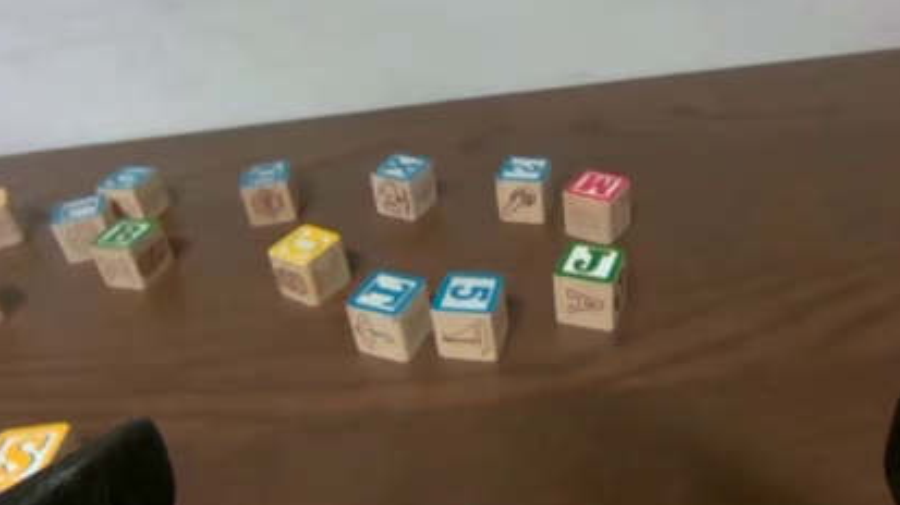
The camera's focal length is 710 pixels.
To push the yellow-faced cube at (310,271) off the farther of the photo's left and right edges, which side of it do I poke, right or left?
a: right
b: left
b
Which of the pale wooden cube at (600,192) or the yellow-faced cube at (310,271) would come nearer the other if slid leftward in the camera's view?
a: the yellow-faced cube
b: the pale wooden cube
b
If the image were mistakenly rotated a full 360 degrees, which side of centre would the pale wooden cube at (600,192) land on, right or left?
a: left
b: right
b
